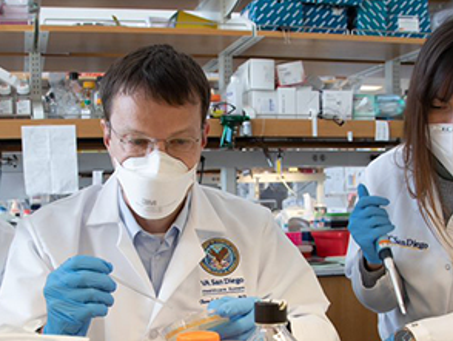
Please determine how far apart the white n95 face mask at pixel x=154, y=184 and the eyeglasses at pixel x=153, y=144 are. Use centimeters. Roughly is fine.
The distance is about 5 cm.

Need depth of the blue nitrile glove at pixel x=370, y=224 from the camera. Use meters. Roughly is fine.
Around 1.21 m.

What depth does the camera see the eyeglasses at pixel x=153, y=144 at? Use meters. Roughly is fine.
The depth is 1.01 m.

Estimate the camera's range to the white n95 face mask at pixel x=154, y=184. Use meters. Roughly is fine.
1.01 m, roughly.

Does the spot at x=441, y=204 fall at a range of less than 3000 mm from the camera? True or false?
True.

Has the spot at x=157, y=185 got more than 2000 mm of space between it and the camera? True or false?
False.

